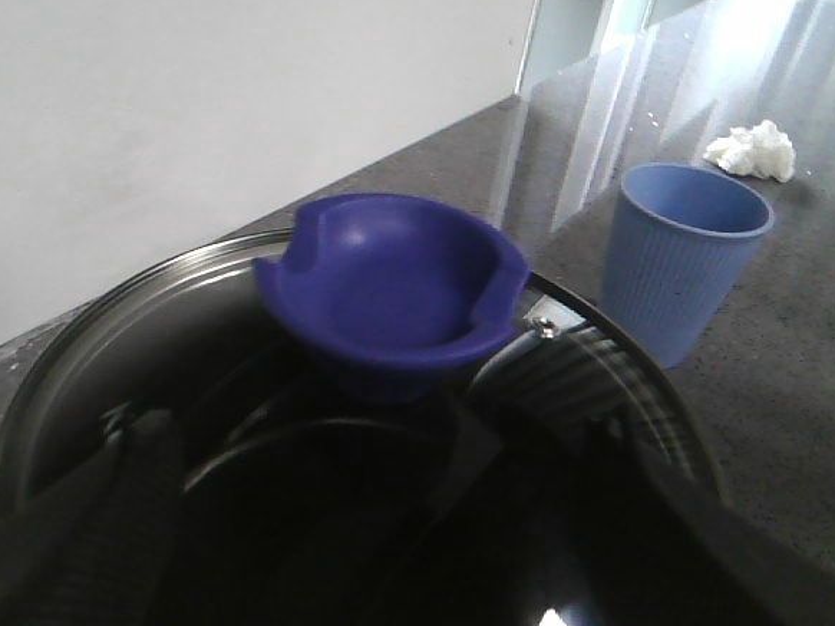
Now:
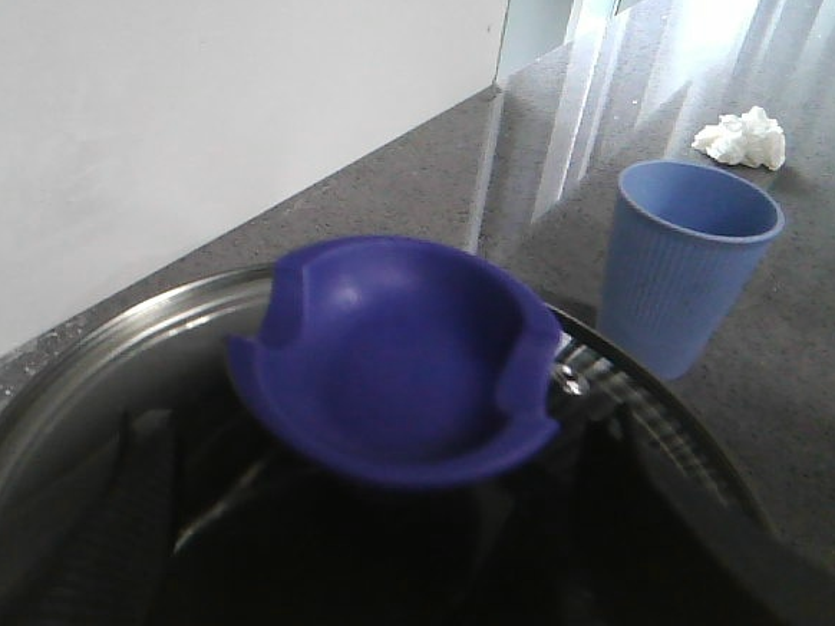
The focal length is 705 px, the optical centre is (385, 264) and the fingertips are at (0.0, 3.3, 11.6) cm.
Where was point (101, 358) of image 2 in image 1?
[144, 297]
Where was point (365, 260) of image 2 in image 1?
[372, 211]
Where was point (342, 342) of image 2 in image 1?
[349, 271]
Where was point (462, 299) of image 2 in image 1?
[449, 243]
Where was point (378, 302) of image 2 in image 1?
[380, 243]
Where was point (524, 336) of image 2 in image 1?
[498, 272]
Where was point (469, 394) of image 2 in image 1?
[449, 314]
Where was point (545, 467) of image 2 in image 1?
[521, 405]
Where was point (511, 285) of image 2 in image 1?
[488, 236]
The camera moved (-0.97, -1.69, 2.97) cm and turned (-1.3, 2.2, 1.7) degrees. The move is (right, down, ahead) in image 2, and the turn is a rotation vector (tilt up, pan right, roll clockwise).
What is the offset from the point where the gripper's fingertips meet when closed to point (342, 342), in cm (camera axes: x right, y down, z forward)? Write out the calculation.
Match in image 1: (349, 271)
Lens distortion: small
With the camera's turn undone = (349, 271) rotated by (1.3, -2.2, -1.7) degrees = (322, 256)
Disparity in y = 256 - 342 = -86 px
Pixels from centre = 256 - 264 = -8 px
Depth = (focal length · move down - pixels from centre · move ahead) / disparity = (705 · (-1.69) - (-8) · 2.97) / (-86) = (-1191.45 - (-23.76)) / (-86) = -1167.69 / (-86) = 13.6 cm
Right of the camera = (x - centre x) · depth / focal length = (342 - 385) · 13.6 / 705 = -0.8 cm
Down from the camera = (y - centre y) · depth / focal length = (342 - 264) · 13.6 / 705 = 1.5 cm
Offset = (right, down, depth) - fingertips = (-0.8, 1.5, 13.6) - (0.0, 3.3, 11.6) = (-0.8, -1.8, 2.0) cm
Between the fingers? no
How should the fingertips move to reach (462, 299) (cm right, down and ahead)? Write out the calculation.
Match in image 1: (449, 243)
Lens distortion: small
With the camera's turn undone = (449, 243) rotated by (1.3, -2.2, -1.7) degrees = (421, 226)
Disparity in y = 226 - 299 = -73 px
Pixels from centre = 226 - 264 = -38 px
Depth = (focal length · move down - pixels from centre · move ahead) / disparity = (705 · (-1.69) - (-38) · 2.97) / (-73) = (-1191.45 - (-112.86)) / (-73) = -1078.59 / (-73) = 14.8 cm
Right of the camera = (x - centre x) · depth / focal length = (462 - 385) · 14.8 / 705 = 1.6 cm
Down from the camera = (y - centre y) · depth / focal length = (299 - 264) · 14.8 / 705 = 0.7 cm
Offset = (right, down, depth) - fingertips = (1.6, 0.7, 14.8) - (0.0, 3.3, 11.6) = (1.6, -2.6, 3.2) cm
Between the fingers? no
